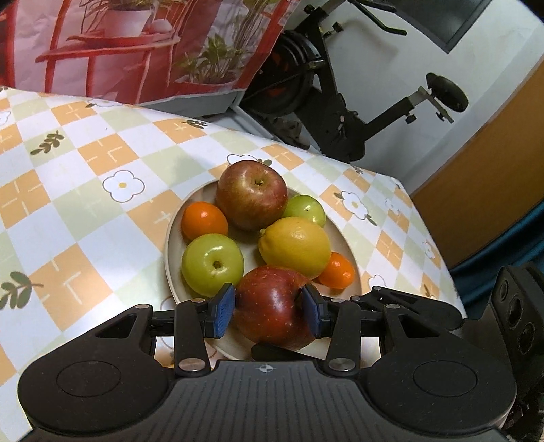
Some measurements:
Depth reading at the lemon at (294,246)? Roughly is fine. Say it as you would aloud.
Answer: eight inches
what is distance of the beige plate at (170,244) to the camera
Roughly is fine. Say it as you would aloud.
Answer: seven inches
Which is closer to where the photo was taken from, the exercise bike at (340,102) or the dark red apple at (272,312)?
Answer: the dark red apple
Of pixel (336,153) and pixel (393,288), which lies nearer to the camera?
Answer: pixel (393,288)
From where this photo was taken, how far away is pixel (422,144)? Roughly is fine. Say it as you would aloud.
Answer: forty-five inches
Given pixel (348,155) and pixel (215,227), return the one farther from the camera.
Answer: pixel (348,155)
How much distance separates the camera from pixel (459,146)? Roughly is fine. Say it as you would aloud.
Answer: thirty-nine inches
